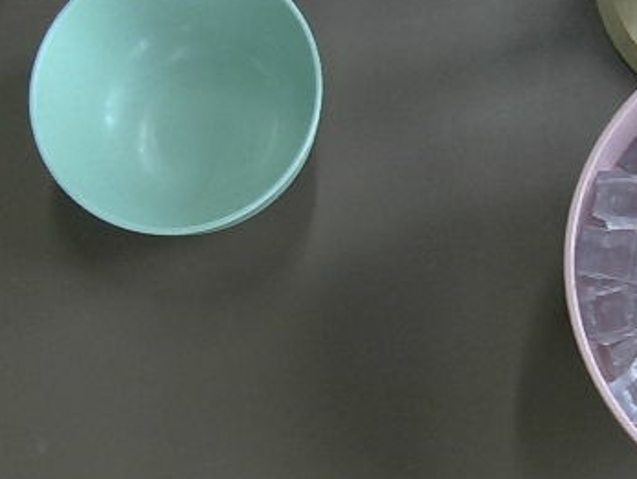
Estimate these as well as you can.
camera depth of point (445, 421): 16 inches
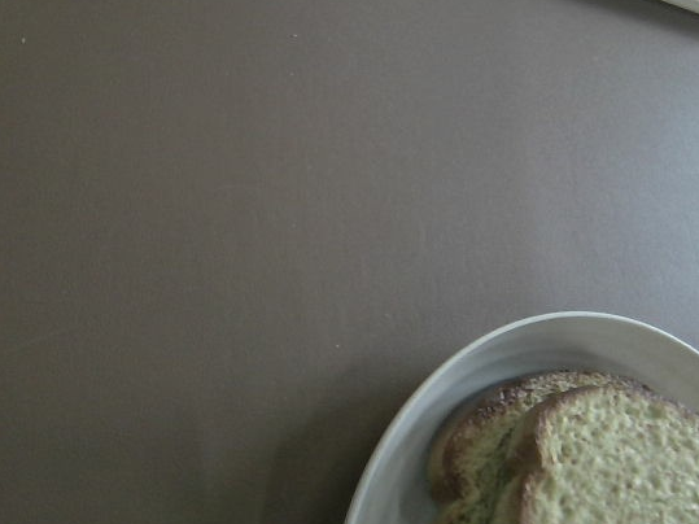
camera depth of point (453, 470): 8 inches
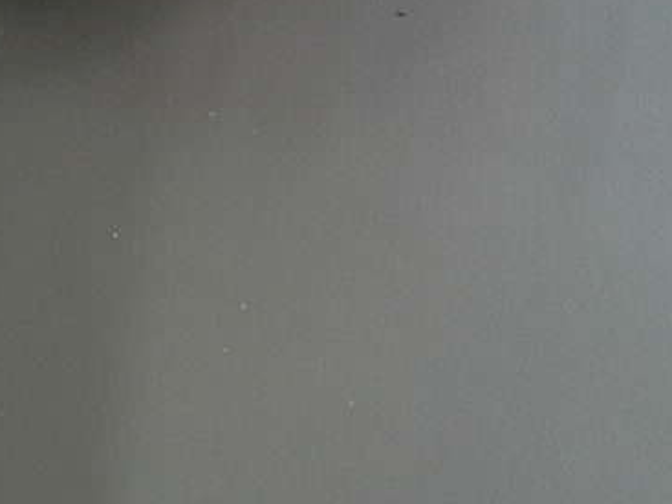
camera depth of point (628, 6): 14 inches
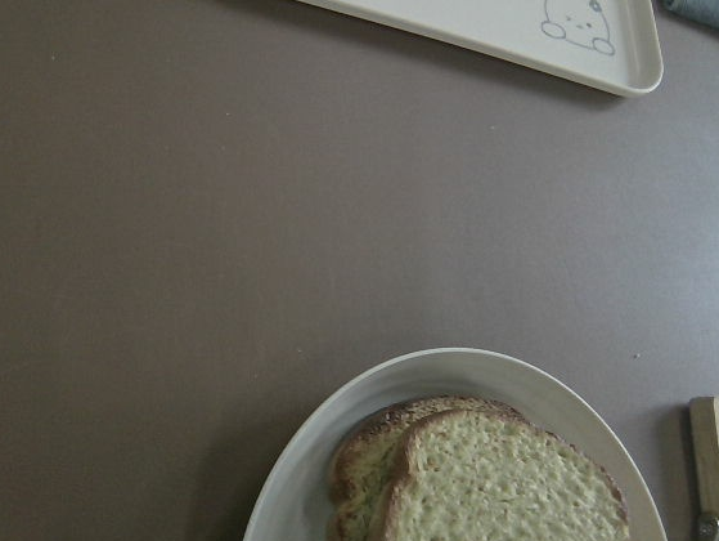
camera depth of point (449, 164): 13 inches
